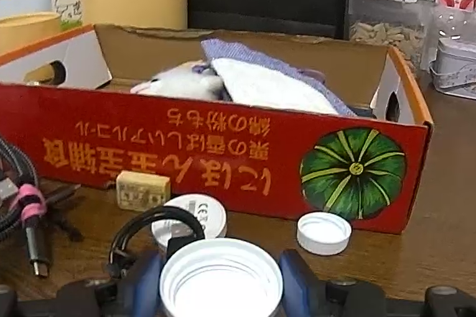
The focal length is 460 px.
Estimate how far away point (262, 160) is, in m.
0.258
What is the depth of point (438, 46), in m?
0.553
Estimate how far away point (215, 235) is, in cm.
23.5
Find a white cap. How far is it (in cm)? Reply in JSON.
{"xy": [211, 214], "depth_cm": 24.7}
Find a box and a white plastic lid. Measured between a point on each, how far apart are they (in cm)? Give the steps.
Box: at (280, 163), depth ≈ 25.7 cm
White plastic lid: at (322, 234), depth ≈ 24.6 cm
Gap across the image ≈ 4.4 cm
Depth gap = 25.7 − 24.6 = 1.1 cm
Total distance = √(gap across the image² + depth gap²) = √(4.4² + 1.1²) = 4.5 cm
